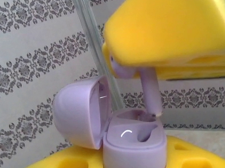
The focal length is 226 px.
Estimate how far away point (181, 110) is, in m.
0.763
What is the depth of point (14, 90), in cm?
54.1
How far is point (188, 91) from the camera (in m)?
0.725
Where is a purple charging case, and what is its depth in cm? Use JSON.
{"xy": [131, 153], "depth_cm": 6.6}
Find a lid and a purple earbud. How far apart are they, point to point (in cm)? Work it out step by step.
Lid: at (80, 110), depth ≈ 7.2 cm
Purple earbud: at (150, 87), depth ≈ 8.4 cm
Difference across the image ≈ 2.4 cm
Depth difference = 8.4 − 7.2 = 1.2 cm
Total distance = √(difference across the image² + depth difference²) = √(2.4² + 1.2²) = 2.7 cm
